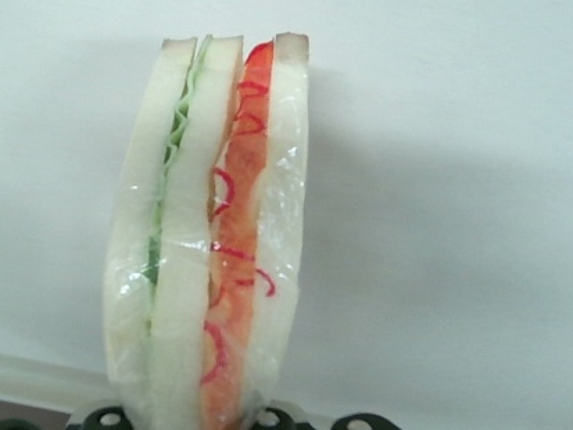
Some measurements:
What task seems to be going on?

picking up or moving an item

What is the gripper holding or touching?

a sandwich in clear wrap

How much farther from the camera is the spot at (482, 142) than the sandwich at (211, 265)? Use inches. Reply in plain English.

The depth of the spot at (482, 142) exceeds that of the sandwich at (211, 265) by 5.1 inches.

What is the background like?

It is a plain, pale white or grey surface with soft shadows.

